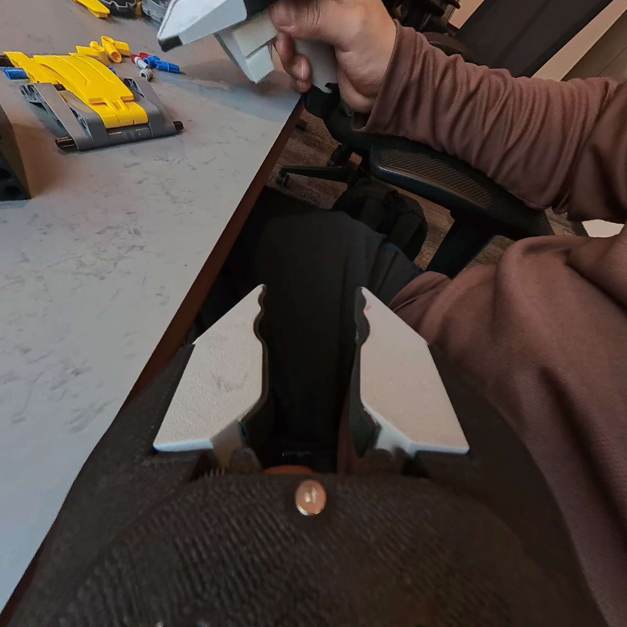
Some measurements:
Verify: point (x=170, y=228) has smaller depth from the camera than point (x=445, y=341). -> yes
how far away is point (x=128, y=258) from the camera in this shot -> approx. 4.7 inches
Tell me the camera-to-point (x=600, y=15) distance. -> approx. 136.7 inches
